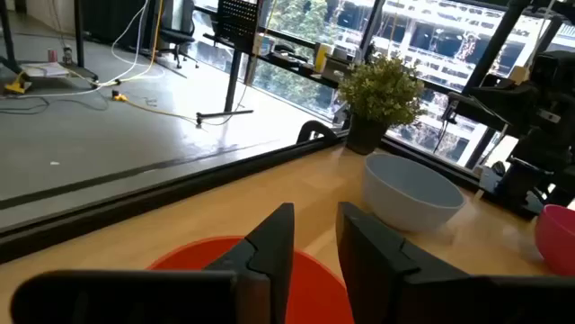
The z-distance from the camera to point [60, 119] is 7 ft.
